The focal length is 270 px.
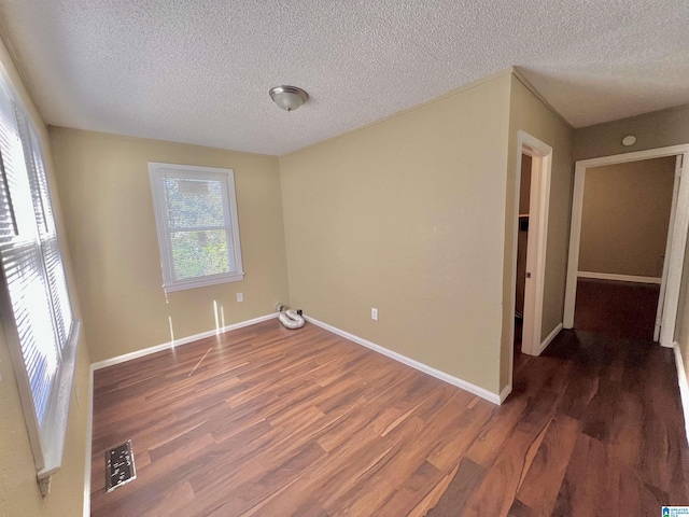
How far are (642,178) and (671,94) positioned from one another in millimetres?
4055

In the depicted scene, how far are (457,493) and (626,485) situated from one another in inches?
35.0

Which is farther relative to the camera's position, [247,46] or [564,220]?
[564,220]

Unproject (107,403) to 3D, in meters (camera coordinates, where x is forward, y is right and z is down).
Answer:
(2.24, -1.96, 1.20)

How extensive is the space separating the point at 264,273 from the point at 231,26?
9.97 ft

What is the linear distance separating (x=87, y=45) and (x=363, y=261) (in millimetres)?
2485

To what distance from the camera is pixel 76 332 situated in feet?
6.82

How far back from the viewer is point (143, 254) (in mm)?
3000

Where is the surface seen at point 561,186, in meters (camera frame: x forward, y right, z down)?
(2.84, 2.27, -0.75)

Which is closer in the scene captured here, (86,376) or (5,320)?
(5,320)

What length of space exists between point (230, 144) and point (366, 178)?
177 cm

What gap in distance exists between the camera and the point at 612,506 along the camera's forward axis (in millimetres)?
1334

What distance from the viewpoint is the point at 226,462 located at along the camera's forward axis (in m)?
1.67

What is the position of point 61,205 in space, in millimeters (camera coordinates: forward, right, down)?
(2537, -2640, -498)

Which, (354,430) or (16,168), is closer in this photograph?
(16,168)

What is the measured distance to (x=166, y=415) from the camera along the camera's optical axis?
209cm

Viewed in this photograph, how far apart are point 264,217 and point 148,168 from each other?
1.42 metres

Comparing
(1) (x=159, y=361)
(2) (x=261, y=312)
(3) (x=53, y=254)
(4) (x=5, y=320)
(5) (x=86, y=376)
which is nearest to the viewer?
(4) (x=5, y=320)

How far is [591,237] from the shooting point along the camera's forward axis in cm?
573

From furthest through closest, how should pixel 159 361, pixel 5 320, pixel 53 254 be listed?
pixel 159 361 > pixel 53 254 > pixel 5 320

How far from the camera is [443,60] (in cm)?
167

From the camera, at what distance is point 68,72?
164 cm

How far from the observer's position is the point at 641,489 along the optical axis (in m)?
1.40
